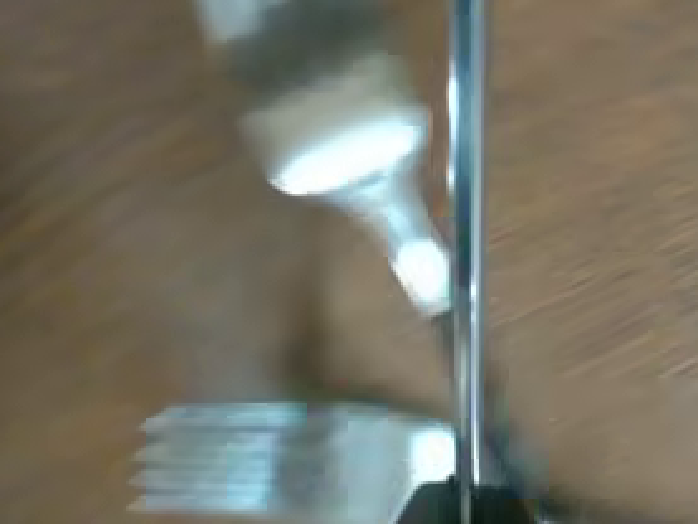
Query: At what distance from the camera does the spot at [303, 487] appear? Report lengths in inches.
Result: 6.5 inches
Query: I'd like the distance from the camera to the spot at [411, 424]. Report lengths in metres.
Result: 0.153 metres
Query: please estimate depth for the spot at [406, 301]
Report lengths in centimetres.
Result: 14.7 centimetres
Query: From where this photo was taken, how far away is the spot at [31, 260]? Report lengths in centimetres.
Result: 17.3 centimetres
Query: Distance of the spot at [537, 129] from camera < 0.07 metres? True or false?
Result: false
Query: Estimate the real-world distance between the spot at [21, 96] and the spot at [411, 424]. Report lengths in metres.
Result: 0.096 metres
